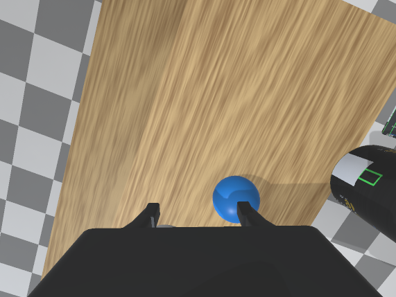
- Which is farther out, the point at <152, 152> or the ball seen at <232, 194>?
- The point at <152, 152>
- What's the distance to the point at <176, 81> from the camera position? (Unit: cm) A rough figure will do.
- 18 centimetres
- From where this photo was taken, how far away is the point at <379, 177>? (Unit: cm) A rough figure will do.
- 16 centimetres
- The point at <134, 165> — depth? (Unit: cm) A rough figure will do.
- 20 centimetres
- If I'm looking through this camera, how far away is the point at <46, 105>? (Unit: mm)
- 187 millimetres
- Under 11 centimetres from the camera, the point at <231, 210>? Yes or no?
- No
